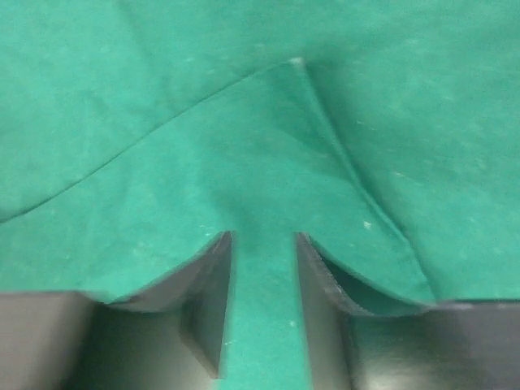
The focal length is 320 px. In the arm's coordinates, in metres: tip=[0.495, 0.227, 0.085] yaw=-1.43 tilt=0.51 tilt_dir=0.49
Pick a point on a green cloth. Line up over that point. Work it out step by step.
Green cloth: at (145, 146)
Where the gripper would land: (283, 189)
Offset right in the image ≈ -0.094 m
Offset up in the image ≈ 0.025 m
Image right, in the arm's axes = (cos(yaw), sin(yaw)) = (cos(-1.43), sin(-1.43)) = (0.140, -0.990)
Image up, in the arm's axes = (-sin(yaw), cos(yaw)) = (0.990, 0.140)
Move = offset right · image right + offset up · image up = -0.094 · (0.140, -0.990) + 0.025 · (0.990, 0.140) = (0.012, 0.097) m
Target = tip + move = (0.495, 0.227) + (0.012, 0.097) = (0.507, 0.324) m
Distance to move = √(0.012² + 0.097²) = 0.098 m
Already lined up (within 0.02 m)? 0.098 ≥ 0.02, so no
